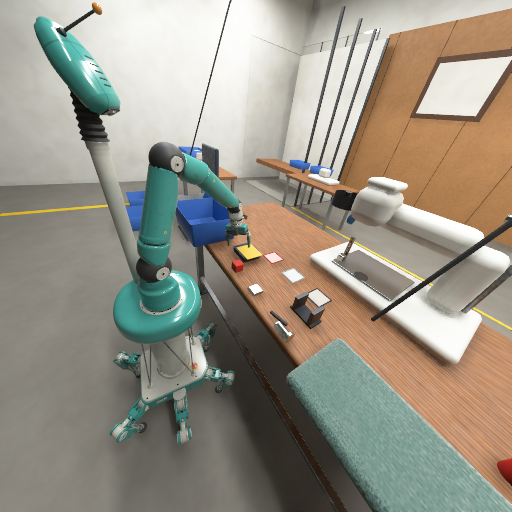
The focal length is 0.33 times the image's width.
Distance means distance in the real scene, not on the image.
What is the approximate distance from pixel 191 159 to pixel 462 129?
4.63 m

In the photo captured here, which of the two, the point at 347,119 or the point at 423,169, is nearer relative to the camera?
the point at 423,169

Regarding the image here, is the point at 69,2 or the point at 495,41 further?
the point at 69,2

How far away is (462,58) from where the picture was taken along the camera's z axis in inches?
114.02

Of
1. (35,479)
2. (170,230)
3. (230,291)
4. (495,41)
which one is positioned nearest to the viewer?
(170,230)

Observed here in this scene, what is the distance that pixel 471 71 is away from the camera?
2.85 meters

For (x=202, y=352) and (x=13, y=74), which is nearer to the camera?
(x=202, y=352)

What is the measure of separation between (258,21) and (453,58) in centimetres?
392.4

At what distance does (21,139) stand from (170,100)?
9.010ft

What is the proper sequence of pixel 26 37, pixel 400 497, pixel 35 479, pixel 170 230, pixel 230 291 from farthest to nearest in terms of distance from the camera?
pixel 26 37, pixel 230 291, pixel 35 479, pixel 170 230, pixel 400 497

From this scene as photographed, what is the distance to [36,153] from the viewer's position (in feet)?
11.56

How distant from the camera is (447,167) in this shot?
10.860 ft

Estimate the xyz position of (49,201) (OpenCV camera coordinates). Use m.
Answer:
(-3.504, -0.925, 3.230)

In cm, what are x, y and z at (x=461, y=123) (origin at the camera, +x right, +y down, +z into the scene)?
(330.8, -213.3, 306.5)

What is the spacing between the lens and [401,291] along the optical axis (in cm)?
93.3

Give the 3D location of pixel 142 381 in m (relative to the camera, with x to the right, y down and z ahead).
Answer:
(-0.626, 0.692, 1.050)

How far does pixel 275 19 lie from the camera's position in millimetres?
4392

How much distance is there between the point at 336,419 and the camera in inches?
19.92

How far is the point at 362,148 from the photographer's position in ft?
14.27

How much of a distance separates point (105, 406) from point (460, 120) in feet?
18.21

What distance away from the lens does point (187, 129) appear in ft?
15.09

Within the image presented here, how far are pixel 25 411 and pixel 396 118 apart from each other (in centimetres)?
603.2

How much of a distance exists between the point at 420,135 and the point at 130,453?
18.107 feet
